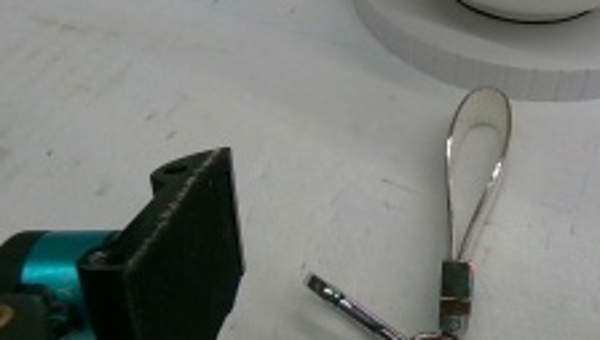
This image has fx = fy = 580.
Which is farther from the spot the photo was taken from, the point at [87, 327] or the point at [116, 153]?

the point at [116, 153]

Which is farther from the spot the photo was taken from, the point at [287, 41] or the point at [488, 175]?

the point at [287, 41]

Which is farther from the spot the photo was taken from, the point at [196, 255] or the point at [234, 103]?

the point at [234, 103]

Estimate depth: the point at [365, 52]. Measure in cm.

approximately 24.2 cm

